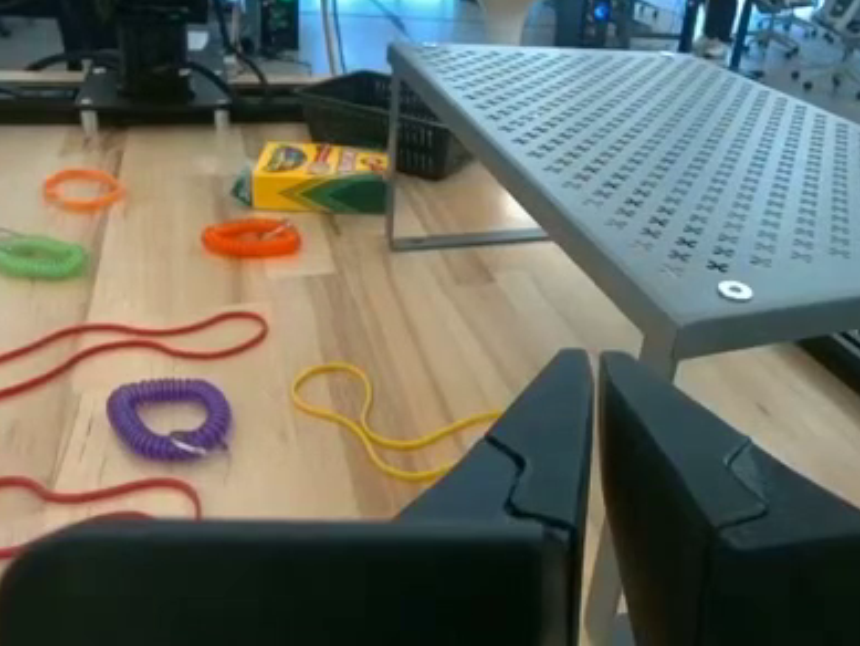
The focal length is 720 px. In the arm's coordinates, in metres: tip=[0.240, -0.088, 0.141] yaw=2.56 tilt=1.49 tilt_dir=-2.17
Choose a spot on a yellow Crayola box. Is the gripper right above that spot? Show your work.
Yellow Crayola box: pixel (312, 175)
Spot straight below the gripper: below the picture
Offset right in the picture ≈ -0.157 m
Offset up in the picture ≈ 0.402 m
Picture right, in the arm's axes = (cos(yaw), sin(yaw)) = (cos(2.56), sin(2.56)) = (-0.836, 0.549)
Picture up, in the arm's axes = (-sin(yaw), cos(yaw)) = (-0.549, -0.836)
Move = offset right × picture right + offset up × picture up = -0.157 × (-0.836, 0.549) + 0.402 × (-0.549, -0.836) = (-0.089, -0.422) m
New position = tip + move = (0.240, -0.088) + (-0.089, -0.422) = (0.151, -0.510) m
Distance to move = √((-0.089)² + (-0.422)²) = 0.431 m
Lined up (within 0.02 m)? 0.431 ≥ 0.02, so no
